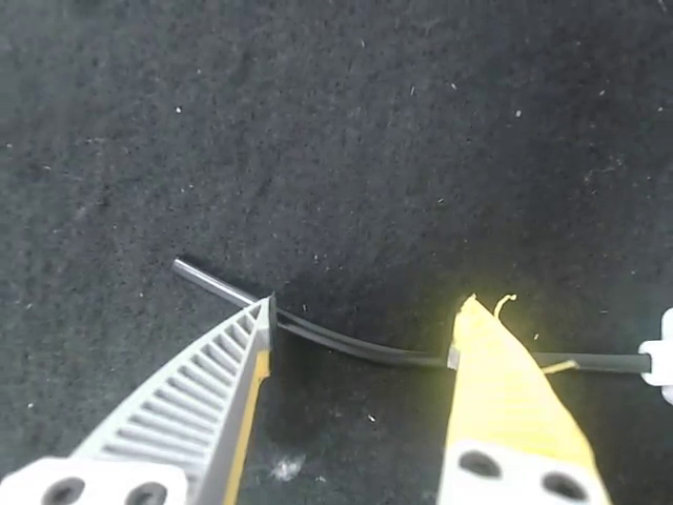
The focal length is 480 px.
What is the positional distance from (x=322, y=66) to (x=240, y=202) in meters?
0.043

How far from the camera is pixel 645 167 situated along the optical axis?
5.31 inches

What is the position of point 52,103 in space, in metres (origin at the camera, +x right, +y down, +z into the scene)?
(-0.072, -0.038, 0.128)

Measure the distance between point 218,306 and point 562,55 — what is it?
0.387 feet

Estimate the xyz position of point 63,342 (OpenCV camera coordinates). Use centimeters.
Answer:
(-7.0, 2.6, 12.9)

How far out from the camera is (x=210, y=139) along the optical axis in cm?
13.0

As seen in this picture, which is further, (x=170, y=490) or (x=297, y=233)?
(x=297, y=233)

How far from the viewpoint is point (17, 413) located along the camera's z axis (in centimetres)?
12.9

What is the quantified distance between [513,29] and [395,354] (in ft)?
0.314

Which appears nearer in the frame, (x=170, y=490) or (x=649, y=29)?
(x=170, y=490)

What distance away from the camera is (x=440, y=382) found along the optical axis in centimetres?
13.2

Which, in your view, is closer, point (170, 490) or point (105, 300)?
point (170, 490)

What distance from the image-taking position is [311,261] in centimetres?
13.1

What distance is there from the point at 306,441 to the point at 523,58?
0.122 meters

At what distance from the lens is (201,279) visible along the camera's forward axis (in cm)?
12.9

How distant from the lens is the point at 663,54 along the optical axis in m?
0.135

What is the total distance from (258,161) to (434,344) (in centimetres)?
7.0

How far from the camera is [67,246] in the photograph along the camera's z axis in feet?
0.422

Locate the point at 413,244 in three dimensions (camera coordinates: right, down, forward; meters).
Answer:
(0.025, 0.000, 0.132)

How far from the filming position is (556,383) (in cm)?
13.4

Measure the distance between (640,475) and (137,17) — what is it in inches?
7.44
